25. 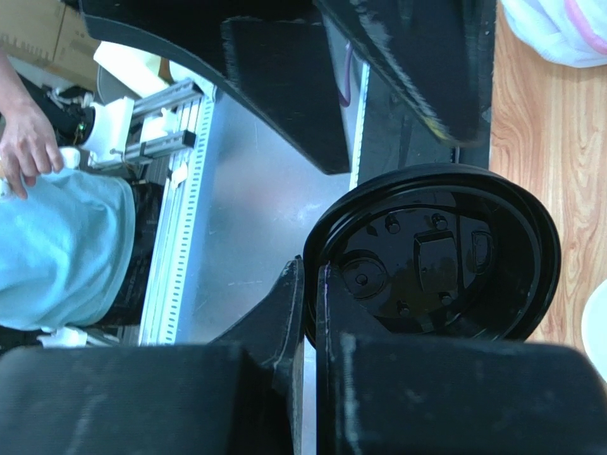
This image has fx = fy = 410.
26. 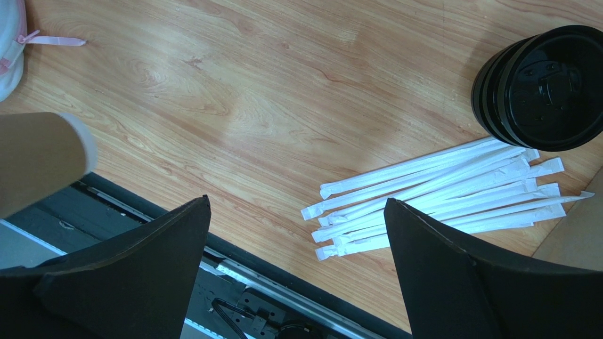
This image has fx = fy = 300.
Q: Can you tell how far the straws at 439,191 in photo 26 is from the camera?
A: 13.0 in
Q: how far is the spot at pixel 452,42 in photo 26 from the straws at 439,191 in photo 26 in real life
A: 6.0 in
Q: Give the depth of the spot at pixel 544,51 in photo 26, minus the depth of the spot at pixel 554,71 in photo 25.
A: -6.1 in
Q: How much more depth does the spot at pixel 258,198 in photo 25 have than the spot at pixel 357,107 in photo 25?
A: 3.8 in
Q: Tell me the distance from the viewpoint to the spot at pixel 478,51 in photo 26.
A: 11.5 in
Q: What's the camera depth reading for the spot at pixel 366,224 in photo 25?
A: 5.5 in
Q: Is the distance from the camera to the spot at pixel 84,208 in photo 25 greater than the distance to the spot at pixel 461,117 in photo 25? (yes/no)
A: Yes
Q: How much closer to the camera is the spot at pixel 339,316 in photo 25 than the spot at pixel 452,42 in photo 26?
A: 7.9 in
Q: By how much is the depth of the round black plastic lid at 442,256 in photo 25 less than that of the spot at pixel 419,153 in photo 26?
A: 7.1 in
